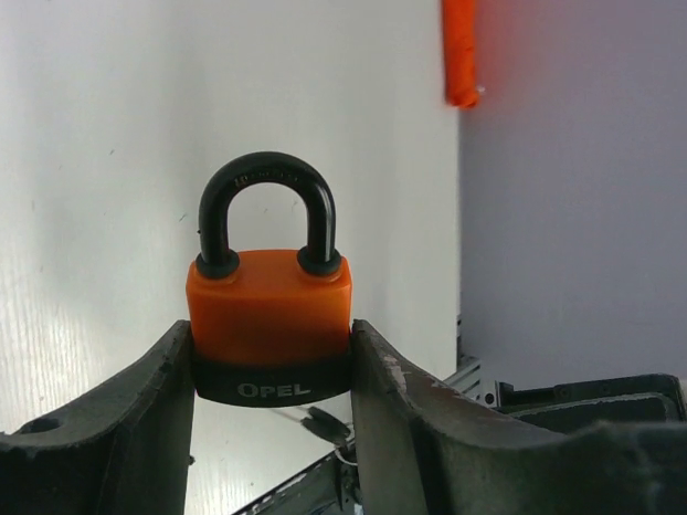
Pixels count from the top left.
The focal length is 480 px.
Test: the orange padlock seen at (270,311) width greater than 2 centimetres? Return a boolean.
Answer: True
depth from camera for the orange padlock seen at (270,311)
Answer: 11.8 centimetres
